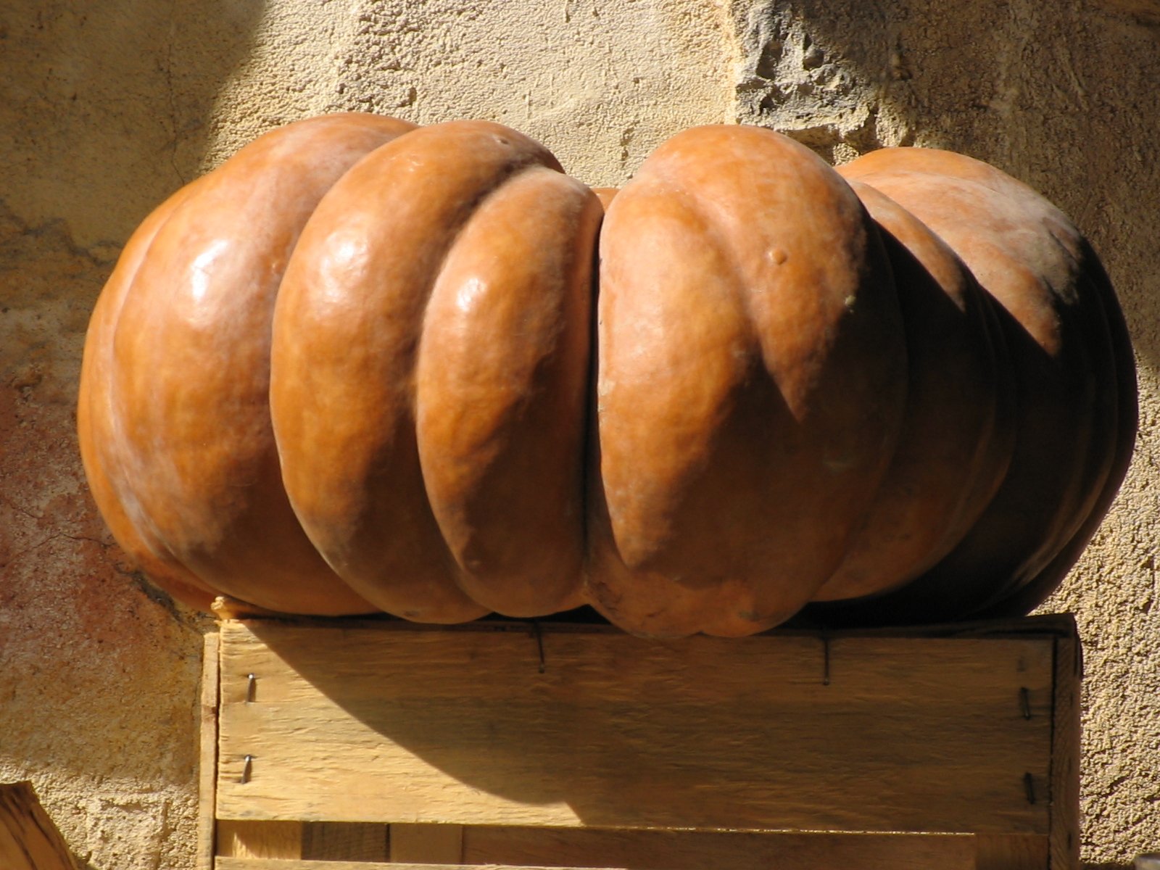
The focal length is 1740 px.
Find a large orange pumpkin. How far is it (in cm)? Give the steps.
Location: (607, 390)
Endpoints: (87, 374), (1127, 390)
Span in pixels = √((1127 − 87)² + (390 − 374)²) = 1040 px
True span ≈ 45.0 cm
Distance from the camera = focal length × true span ÷ span in pixels = 1740 × 45.0 ÷ 1040 = 75.3 cm
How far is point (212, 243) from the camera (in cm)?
77.9
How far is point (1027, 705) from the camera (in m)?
0.79
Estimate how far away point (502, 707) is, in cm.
80.1
